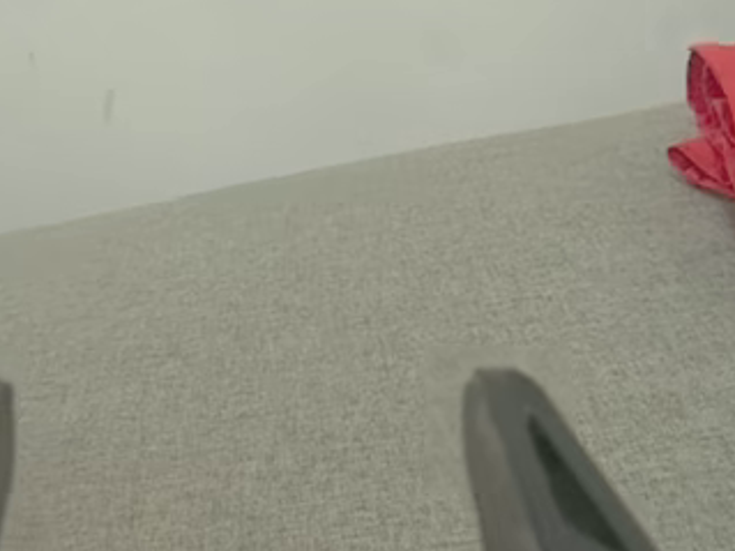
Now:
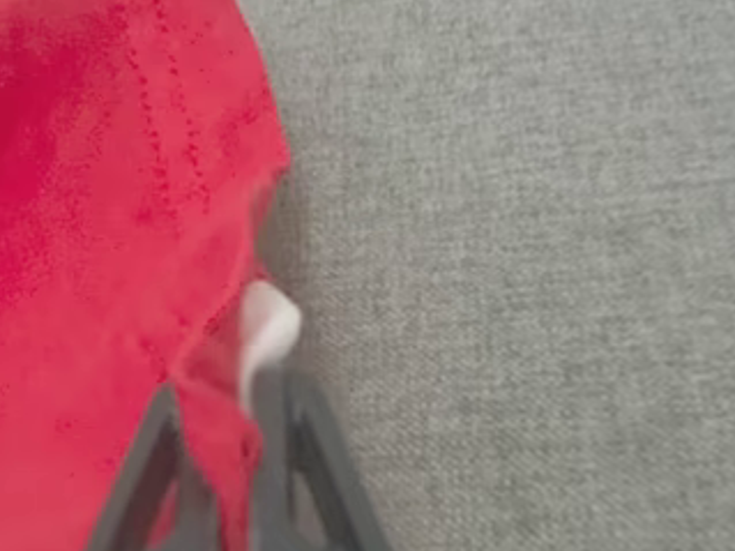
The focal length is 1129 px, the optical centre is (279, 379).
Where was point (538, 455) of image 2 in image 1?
out of view
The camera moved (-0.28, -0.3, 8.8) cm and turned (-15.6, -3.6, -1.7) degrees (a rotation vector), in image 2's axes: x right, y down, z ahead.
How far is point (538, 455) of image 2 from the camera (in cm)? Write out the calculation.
Same point in image 1: out of view, so can't triangulate
Estimated depth ≈ 13.1 cm
